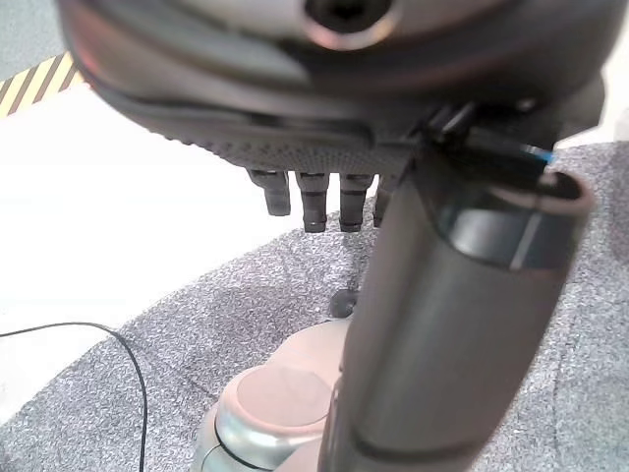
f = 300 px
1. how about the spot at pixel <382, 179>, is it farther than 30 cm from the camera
No.
